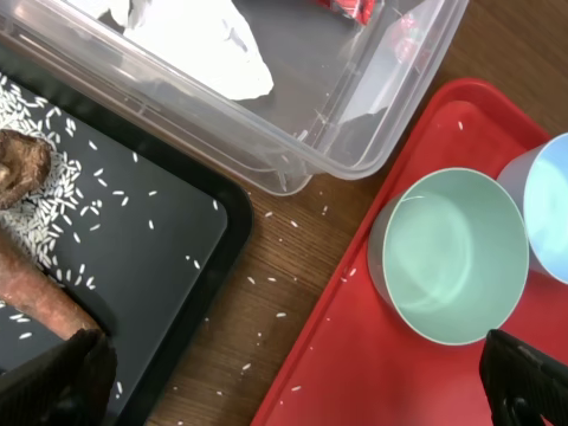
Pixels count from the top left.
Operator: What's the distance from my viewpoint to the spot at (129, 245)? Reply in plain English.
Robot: Roughly 0.245 meters from the viewpoint.
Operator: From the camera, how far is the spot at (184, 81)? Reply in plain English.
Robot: It's about 0.159 meters away.
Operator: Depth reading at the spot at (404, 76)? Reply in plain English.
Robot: It's roughly 0.194 meters from the lens.
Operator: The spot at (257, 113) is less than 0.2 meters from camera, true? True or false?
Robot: false
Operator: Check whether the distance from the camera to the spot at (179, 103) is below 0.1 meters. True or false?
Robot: false
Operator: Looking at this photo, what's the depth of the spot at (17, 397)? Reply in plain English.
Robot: Depth: 0.066 meters.
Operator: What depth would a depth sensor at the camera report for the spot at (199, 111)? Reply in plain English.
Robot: The depth is 0.249 meters.
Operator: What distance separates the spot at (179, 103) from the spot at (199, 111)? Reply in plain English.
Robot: Roughly 0.013 meters.
